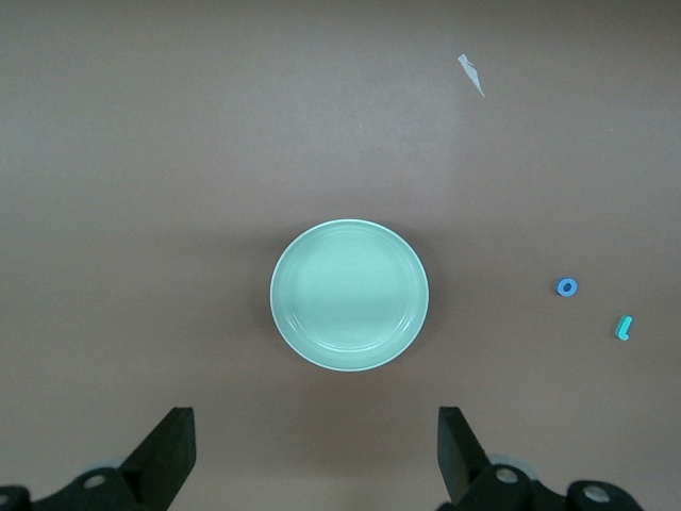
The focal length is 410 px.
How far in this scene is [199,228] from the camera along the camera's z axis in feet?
1.72

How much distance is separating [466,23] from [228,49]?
27.8 cm

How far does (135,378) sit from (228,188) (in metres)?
0.30

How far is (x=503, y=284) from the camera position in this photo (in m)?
0.54

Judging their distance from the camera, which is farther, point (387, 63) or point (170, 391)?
point (170, 391)

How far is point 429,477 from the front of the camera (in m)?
0.60

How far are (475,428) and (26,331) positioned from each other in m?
0.63

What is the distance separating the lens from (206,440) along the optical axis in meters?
0.59

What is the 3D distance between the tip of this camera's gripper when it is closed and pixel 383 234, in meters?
0.36

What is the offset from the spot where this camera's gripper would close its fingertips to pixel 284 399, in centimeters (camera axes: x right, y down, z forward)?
(-7.2, 13.2, 40.9)

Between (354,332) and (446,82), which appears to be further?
(354,332)

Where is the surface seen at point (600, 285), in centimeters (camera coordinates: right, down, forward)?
(33.6, 3.4, 53.5)

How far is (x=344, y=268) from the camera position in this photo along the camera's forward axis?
52.9 cm

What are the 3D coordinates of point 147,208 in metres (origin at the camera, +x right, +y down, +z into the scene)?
(-0.248, -0.066, 0.519)

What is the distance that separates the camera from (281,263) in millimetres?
508

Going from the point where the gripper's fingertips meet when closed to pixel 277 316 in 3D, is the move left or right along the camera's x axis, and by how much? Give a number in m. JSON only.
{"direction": "left", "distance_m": 0.074}

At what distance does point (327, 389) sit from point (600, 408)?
38.3cm

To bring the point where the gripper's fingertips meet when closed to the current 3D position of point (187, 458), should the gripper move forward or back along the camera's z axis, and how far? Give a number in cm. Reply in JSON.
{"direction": "back", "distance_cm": 2.0}

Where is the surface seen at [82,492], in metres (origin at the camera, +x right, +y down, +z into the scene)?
(-0.063, 0.056, 0.099)

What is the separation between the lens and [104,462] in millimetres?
598

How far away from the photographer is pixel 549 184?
0.51 m

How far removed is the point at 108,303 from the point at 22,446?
26.4 centimetres

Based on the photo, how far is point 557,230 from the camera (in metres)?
0.52

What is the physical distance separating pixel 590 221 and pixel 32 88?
2.306 ft

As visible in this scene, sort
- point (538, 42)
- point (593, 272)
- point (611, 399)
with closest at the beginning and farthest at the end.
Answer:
point (538, 42) < point (593, 272) < point (611, 399)

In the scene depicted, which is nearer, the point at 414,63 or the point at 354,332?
the point at 414,63

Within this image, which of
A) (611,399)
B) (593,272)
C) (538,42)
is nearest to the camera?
(538,42)
